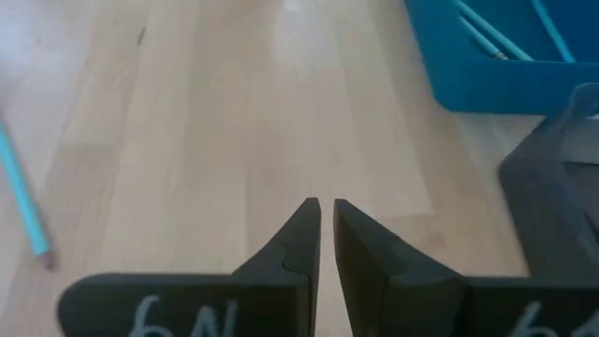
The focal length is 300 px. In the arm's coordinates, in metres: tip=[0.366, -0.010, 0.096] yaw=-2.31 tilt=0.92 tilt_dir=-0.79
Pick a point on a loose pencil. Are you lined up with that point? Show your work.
Loose pencil: pixel (22, 203)
Spot straight below the gripper: (302, 278)
Gap right in the picture ≈ -0.185 m
Gap up in the picture ≈ 0.040 m
Picture right, in the arm's axes = (cos(yaw), sin(yaw)) = (cos(-2.31), sin(-2.31)) = (-0.674, -0.739)
Picture up, in the arm's axes = (-sin(yaw), cos(yaw)) = (0.739, -0.674)
Move = gap right * picture right + gap up * picture up = -0.185 * (-0.674, -0.739) + 0.040 * (0.739, -0.674) = (0.154, 0.110) m
Target = tip + move = (0.366, -0.010) + (0.154, 0.110) = (0.520, 0.100) m
Length of the move = sqrt(0.154^2 + 0.110^2) = 0.189 m
Lined up (within 0.02 m)? 0.189 >= 0.02, so no
